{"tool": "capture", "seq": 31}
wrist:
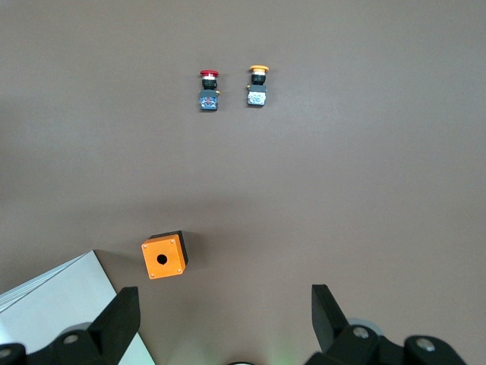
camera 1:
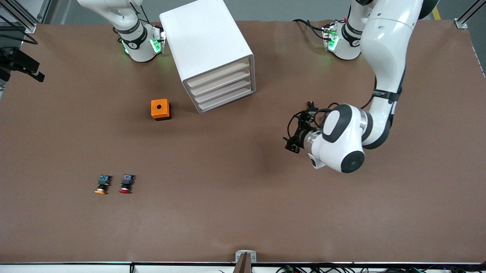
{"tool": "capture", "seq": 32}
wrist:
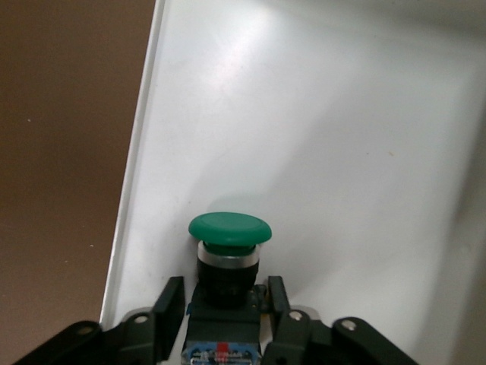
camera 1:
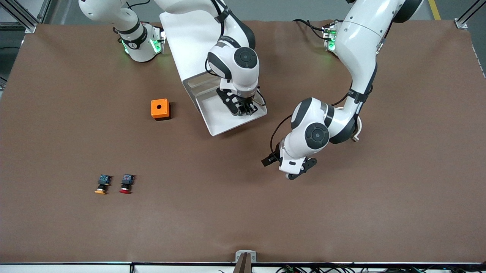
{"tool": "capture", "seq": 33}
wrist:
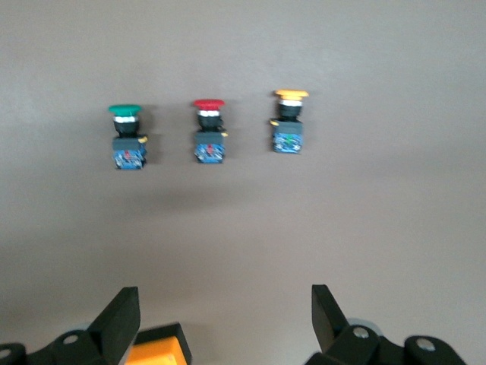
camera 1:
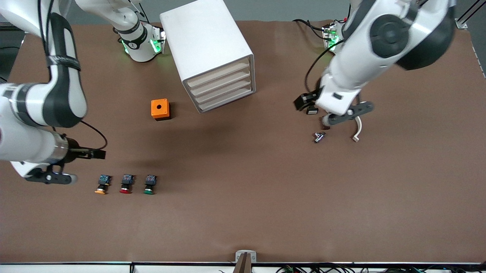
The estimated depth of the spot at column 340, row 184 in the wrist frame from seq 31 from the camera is 64.6 centimeters.
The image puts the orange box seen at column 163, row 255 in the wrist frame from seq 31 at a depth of 61.4 centimeters.
